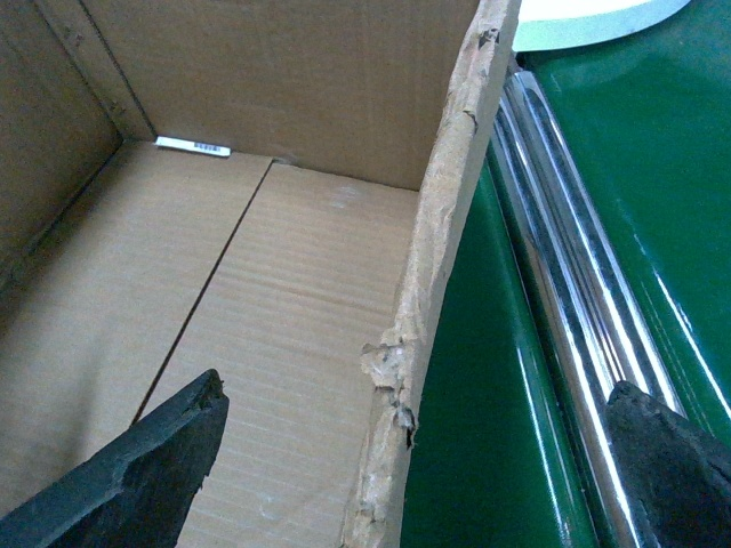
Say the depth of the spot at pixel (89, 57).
32.9 centimeters.
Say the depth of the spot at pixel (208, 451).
9.2 centimeters.
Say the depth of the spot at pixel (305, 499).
24.0 centimeters.
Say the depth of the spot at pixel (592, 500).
24.7 centimeters.
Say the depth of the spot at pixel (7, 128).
30.4 centimeters.
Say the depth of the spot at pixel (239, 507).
23.8 centimeters.
